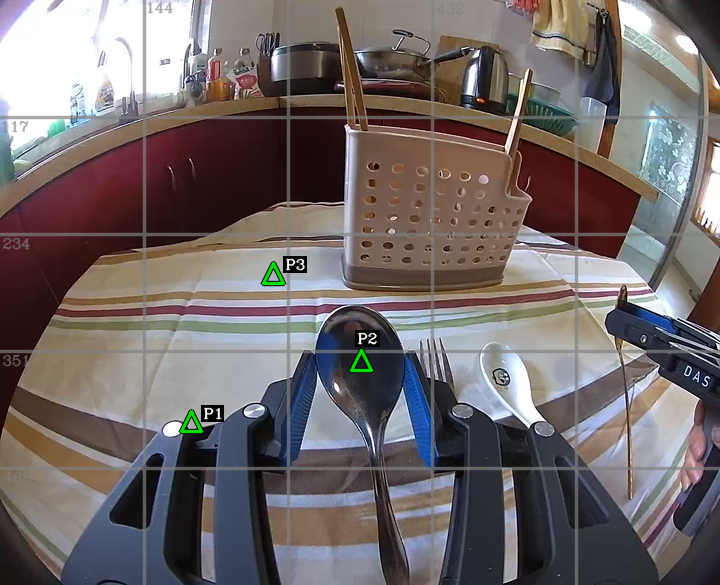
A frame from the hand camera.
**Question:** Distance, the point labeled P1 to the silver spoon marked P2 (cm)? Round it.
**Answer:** 13

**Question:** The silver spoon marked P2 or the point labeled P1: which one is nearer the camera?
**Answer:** silver spoon marked P2

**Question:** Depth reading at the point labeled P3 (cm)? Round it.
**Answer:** 27

